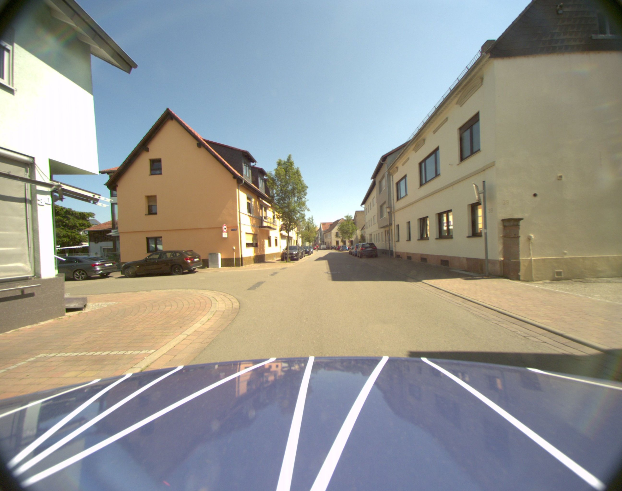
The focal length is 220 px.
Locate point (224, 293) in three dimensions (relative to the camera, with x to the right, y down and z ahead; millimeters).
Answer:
(-3153, 1612, 7798)

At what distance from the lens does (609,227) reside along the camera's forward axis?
7.80m

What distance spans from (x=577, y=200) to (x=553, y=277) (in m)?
3.94

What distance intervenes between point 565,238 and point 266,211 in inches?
846

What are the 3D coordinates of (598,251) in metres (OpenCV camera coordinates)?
(10.21, 0.13, 7.78)

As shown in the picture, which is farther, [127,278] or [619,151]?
[127,278]

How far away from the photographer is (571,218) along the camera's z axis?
309 inches

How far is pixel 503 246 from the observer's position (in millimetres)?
7987

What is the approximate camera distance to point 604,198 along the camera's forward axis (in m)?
7.78

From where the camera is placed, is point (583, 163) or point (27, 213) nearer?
point (27, 213)

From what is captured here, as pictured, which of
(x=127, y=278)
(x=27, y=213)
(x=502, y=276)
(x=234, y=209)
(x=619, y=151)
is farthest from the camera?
(x=234, y=209)

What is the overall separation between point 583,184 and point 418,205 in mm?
7357

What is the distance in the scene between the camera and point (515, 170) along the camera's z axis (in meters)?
7.89

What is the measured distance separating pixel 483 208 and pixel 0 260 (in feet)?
45.2

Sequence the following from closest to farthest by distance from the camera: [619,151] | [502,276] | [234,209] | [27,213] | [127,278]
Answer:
[27,213] → [502,276] → [619,151] → [127,278] → [234,209]

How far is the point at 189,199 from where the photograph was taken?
52.8 feet

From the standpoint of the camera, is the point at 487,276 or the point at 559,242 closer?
the point at 487,276

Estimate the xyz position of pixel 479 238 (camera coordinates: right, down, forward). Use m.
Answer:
(6.98, -0.39, 9.10)

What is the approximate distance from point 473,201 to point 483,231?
5.16 ft

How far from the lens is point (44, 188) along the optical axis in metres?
4.86

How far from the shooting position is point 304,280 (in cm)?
941

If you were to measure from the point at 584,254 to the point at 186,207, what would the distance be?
21.8m

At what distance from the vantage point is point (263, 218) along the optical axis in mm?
22262
